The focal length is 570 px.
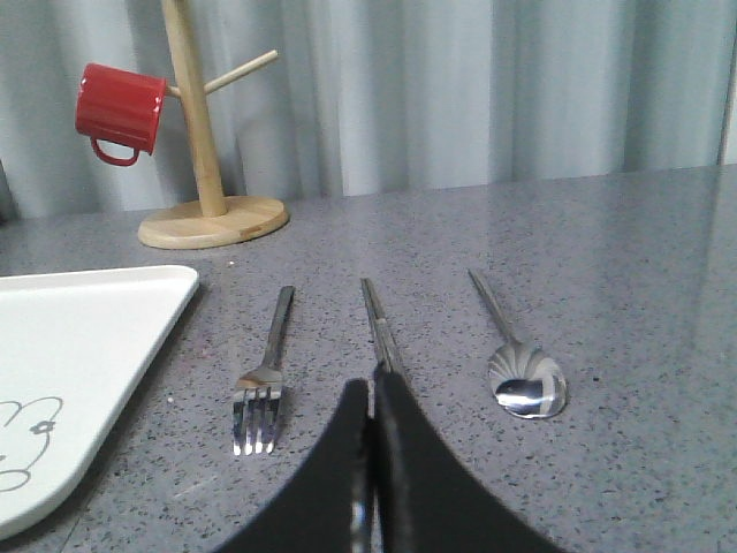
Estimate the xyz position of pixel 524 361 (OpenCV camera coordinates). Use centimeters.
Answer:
(8.8, 5.4, 31.2)

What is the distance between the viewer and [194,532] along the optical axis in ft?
0.720

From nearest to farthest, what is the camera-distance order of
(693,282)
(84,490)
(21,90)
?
1. (84,490)
2. (693,282)
3. (21,90)

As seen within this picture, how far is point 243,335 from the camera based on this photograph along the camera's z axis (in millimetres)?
365

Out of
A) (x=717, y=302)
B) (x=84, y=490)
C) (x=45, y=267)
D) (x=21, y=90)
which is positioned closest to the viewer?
(x=84, y=490)

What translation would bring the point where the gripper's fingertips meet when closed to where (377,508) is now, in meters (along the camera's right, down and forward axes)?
(-0.001, 0.008, -0.024)

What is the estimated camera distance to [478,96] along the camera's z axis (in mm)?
635

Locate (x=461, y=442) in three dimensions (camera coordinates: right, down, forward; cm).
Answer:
(4.3, 8.1, 25.6)

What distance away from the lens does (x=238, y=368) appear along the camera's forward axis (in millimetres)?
330

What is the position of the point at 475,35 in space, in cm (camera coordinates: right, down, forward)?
(11.8, -24.4, 61.0)

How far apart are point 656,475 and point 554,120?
506 millimetres

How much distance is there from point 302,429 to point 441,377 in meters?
0.080

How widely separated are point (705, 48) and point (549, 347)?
0.493m

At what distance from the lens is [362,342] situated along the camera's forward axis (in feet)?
1.136

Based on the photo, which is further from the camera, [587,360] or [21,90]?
[21,90]

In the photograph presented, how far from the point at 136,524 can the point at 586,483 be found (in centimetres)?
18.0

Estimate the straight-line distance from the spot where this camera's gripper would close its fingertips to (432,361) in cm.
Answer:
20.9

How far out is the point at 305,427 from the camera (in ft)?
0.901

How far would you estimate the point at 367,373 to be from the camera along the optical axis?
314 mm

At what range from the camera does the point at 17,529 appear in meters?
0.217

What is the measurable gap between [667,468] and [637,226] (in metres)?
0.317

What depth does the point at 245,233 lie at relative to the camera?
542 millimetres

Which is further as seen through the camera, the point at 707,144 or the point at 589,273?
the point at 707,144

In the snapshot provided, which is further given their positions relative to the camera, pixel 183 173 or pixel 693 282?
pixel 183 173

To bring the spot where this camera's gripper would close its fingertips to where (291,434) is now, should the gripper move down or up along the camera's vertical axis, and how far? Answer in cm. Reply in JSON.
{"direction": "down", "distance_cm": 5.0}

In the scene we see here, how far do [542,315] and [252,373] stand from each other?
0.185 metres

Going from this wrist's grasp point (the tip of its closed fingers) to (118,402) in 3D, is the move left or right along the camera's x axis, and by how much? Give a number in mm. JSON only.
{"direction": "left", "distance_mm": 124}
